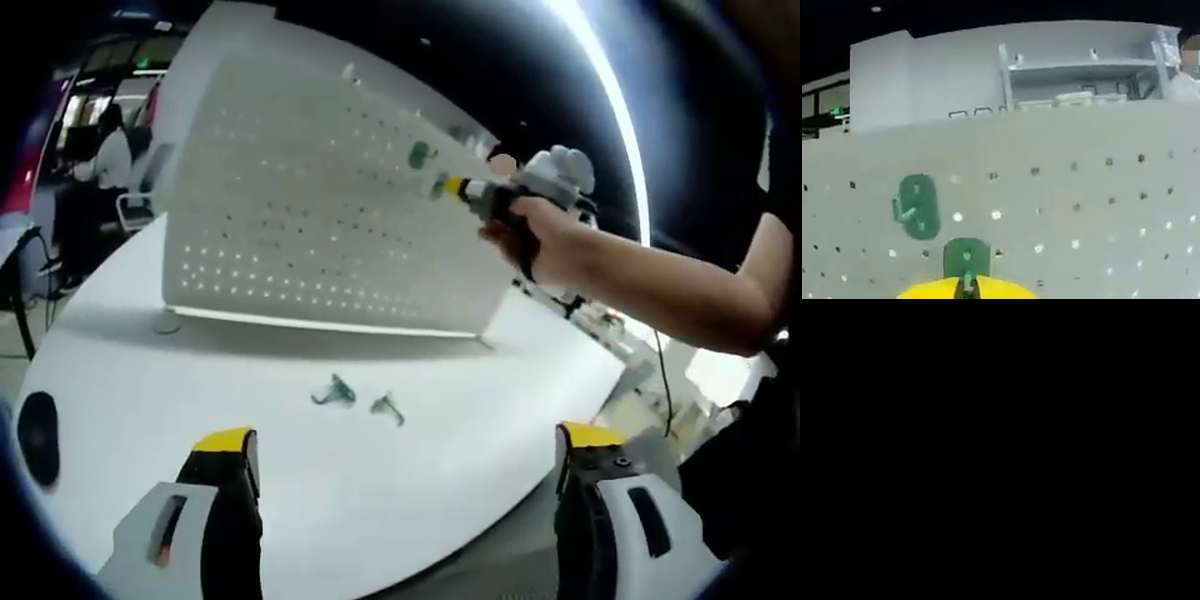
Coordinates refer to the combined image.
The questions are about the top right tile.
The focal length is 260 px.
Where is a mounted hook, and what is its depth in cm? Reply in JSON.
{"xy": [916, 206], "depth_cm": 16.9}
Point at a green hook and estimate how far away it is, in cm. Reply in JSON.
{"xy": [965, 255], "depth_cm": 12.9}
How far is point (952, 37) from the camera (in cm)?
275.4
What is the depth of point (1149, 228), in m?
0.14
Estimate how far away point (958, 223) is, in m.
0.17
